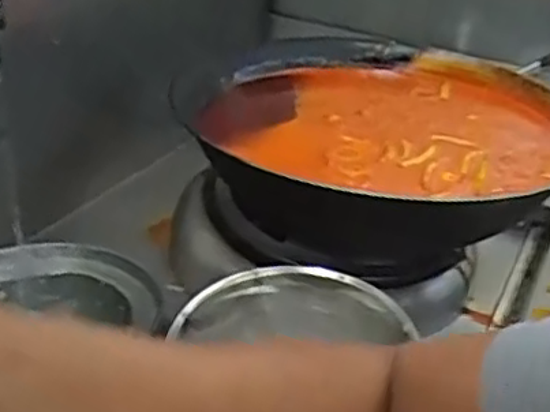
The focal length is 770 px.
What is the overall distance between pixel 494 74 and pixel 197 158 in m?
0.568

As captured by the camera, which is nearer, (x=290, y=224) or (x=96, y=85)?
(x=290, y=224)

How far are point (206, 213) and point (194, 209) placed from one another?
0.117 feet

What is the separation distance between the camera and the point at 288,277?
38.92 inches

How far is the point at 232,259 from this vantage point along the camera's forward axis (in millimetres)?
1203

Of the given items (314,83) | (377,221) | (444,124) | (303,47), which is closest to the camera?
(377,221)

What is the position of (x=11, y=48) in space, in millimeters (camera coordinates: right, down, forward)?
(-474, -284, 1397)

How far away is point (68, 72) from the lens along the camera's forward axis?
1.370 m

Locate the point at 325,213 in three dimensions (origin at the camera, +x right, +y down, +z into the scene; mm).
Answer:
(69, 10, 1045)

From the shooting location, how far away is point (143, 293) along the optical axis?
1.095 meters

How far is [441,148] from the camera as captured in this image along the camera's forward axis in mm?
1165

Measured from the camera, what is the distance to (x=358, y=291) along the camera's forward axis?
3.231 feet

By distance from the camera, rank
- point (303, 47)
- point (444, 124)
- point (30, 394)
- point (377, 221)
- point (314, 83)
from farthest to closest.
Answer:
point (303, 47) > point (314, 83) > point (444, 124) > point (377, 221) > point (30, 394)

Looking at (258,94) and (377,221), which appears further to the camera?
(258,94)

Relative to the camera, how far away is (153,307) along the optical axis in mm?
1101

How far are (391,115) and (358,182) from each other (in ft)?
0.873

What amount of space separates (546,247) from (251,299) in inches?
30.47

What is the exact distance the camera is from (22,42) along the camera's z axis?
1.375m

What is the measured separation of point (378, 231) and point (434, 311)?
260 mm

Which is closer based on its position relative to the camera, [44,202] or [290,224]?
[290,224]

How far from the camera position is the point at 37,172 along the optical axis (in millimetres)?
1546

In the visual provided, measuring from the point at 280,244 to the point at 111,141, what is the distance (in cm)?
42.9

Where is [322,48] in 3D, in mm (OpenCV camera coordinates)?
(96, -317, 1544)
